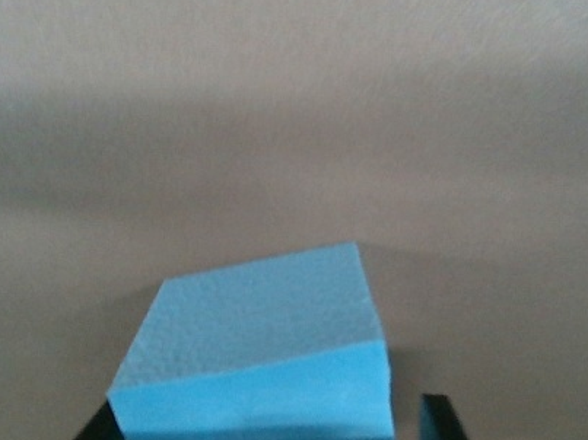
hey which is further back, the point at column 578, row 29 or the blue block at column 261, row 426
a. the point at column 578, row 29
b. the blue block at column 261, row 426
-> a
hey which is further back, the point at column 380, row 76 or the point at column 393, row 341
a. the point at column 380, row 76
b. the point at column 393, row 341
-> b
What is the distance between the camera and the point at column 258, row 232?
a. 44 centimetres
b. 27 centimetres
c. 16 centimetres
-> c
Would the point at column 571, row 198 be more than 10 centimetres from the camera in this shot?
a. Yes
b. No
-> a
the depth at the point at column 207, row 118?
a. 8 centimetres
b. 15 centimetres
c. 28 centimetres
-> b
